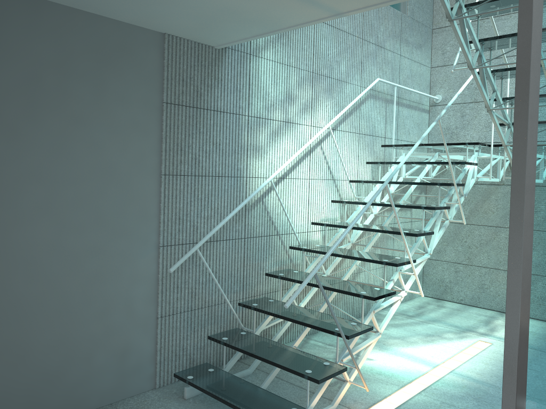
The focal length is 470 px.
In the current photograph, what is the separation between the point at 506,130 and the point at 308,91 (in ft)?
5.09

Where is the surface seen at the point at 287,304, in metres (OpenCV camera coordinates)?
(0.06, 0.49, 1.99)

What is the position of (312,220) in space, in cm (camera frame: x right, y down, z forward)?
(30, 25, 364)

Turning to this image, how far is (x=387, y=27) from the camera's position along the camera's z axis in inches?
170

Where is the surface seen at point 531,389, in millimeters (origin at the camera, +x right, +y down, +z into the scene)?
(608, 474, 1111)

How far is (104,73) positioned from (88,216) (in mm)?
725

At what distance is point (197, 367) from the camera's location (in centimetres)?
271

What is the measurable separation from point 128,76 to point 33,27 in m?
0.49

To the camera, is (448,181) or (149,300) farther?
(448,181)

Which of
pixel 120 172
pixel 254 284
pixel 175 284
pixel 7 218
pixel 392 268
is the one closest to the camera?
pixel 7 218

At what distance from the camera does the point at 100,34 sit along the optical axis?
7.77 feet

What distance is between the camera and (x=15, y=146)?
6.90ft

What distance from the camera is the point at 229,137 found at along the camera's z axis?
9.83ft

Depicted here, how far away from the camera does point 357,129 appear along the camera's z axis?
13.2 feet

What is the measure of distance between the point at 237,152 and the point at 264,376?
1.41 m

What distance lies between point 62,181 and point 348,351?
67.3 inches

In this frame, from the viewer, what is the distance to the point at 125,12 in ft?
7.59

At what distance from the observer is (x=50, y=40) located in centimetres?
220

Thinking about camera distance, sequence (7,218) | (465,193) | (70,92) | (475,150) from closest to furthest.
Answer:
(7,218), (70,92), (465,193), (475,150)

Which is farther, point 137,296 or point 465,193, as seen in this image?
point 465,193

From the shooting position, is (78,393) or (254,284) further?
(254,284)

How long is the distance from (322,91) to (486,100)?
1.20m

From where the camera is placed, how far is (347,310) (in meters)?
4.03
